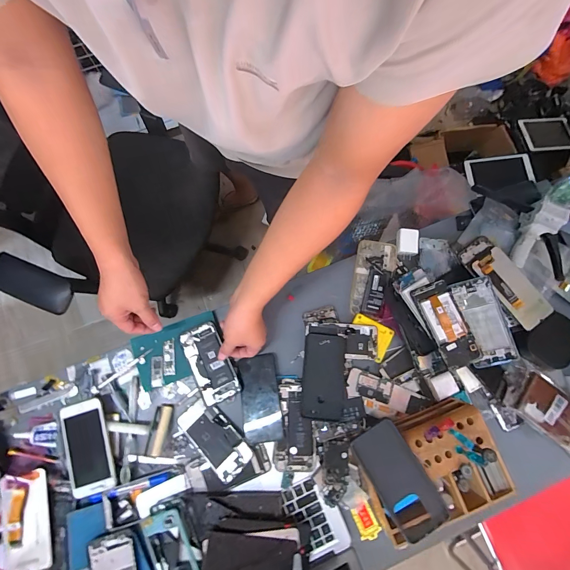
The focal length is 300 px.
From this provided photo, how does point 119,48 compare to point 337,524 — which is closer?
point 119,48

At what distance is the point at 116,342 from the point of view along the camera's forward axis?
4.403 feet

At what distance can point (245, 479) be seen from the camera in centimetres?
53.7

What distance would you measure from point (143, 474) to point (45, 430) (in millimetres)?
195

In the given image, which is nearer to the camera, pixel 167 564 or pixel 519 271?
pixel 167 564

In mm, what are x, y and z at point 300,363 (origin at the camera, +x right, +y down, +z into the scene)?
(30, 153, 596)

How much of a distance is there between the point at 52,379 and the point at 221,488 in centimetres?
37.5

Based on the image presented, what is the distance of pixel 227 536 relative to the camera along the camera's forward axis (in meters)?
0.51

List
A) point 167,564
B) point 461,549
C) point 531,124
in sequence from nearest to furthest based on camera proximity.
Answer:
point 167,564, point 461,549, point 531,124

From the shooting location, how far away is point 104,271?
1.459 feet

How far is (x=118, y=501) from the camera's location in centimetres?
53.6

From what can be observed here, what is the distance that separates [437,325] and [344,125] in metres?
0.43

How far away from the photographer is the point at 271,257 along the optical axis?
44.3 cm

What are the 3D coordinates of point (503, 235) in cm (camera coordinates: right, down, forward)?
(44.0, -9.9, 61.1)

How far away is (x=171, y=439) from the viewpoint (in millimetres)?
564

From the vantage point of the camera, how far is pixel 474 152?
1313 mm

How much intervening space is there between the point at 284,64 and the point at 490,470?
60.9 centimetres

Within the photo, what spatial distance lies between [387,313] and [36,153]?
1.955ft

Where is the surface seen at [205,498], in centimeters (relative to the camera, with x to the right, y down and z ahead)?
(-14.0, 37.5, 53.2)

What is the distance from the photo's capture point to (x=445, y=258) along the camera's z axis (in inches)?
24.23

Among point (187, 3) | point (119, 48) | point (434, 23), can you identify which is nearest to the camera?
point (434, 23)

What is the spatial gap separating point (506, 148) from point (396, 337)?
1127mm
